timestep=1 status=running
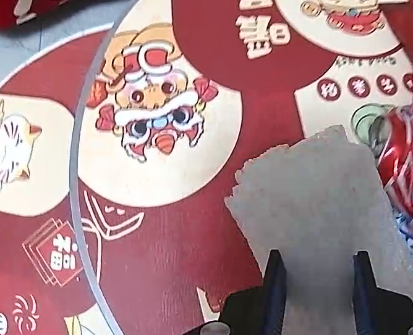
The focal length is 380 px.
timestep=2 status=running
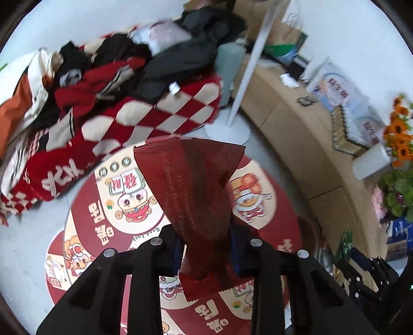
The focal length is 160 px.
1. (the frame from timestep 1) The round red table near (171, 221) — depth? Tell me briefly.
Around 27.4 centimeters.
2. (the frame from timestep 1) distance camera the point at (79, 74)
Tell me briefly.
36.0 centimeters, roughly.
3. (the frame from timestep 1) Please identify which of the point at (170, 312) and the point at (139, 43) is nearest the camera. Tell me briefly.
The point at (170, 312) is closest.
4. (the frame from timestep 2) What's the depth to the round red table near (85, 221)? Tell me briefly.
26.8 centimeters.
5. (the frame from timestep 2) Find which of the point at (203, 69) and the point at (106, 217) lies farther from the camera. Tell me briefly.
That would be the point at (203, 69).
